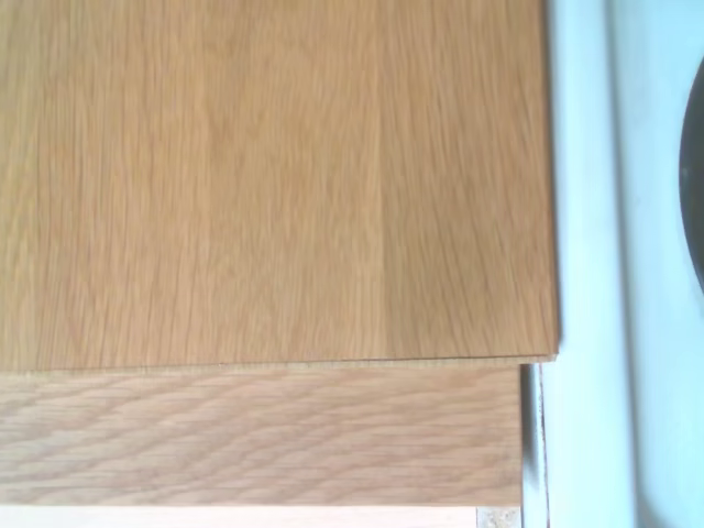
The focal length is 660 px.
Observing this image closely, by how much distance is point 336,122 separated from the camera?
0.21m

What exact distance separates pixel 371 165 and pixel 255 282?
0.05 metres

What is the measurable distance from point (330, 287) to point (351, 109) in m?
0.06

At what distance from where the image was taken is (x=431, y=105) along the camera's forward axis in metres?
0.21

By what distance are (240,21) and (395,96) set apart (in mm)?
55

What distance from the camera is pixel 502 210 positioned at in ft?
0.68

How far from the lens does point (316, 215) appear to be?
0.21 m

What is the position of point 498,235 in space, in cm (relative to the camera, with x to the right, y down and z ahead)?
(4.3, -1.0, 20.6)

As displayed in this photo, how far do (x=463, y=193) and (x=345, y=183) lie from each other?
3.7 cm

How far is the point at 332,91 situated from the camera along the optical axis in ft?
0.69

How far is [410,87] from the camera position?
0.689ft

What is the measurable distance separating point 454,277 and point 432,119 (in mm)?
51

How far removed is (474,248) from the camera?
20.5cm

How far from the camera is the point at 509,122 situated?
20.8cm

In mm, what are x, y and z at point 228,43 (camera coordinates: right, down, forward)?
(-42, -71, 210)

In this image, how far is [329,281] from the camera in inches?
8.04

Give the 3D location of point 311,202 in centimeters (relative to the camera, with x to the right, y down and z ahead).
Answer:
(-1.5, -2.0, 20.6)

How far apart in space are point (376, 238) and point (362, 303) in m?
0.02
